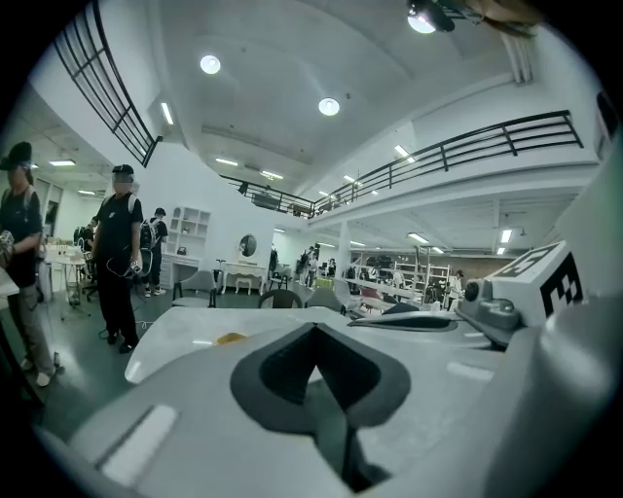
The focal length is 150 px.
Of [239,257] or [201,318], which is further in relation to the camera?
[239,257]

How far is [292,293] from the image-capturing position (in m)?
1.849

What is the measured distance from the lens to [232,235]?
3348 millimetres

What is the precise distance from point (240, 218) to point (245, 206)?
0.342 meters

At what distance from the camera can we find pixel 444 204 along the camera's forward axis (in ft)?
6.749

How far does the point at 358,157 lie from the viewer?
4880 mm

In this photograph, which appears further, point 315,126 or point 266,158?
point 266,158

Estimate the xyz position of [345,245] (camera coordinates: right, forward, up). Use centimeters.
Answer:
(85.7, 393.8, 16.5)

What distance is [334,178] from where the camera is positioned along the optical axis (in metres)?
6.496

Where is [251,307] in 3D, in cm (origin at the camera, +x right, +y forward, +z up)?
(-120.7, 265.3, -110.0)

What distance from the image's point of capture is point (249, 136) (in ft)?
16.074

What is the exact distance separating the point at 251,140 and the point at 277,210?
11.042 ft

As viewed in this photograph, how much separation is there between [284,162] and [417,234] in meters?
6.379

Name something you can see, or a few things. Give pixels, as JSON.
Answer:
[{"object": "container", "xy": [231, 338]}]

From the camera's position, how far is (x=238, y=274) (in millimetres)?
3329

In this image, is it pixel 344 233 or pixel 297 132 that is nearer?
pixel 344 233

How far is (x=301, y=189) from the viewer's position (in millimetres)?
7556

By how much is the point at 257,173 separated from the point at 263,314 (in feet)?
27.068
